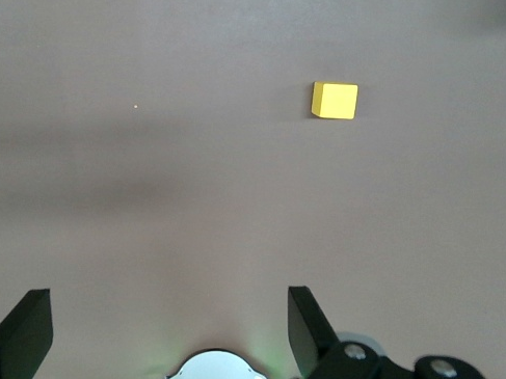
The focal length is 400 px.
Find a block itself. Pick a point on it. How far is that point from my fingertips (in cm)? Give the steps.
Where the fingertips would meet: pixel (170, 295), depth ≈ 16.4 cm
Block itself: pixel (334, 100), depth ≈ 57.3 cm
Ahead = object depth - fingertip depth = 57.3 - 16.4 = 40.9 cm
Right of the fingertips ≈ 20.6 cm
Down from the fingertips ≈ -13.0 cm
Total distance = √(ahead² + right² + down²) = √(40.9² + 20.6² + (-13.0)²) = 47.6 cm
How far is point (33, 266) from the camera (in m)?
0.692
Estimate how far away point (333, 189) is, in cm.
65.2
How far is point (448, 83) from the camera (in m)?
0.609
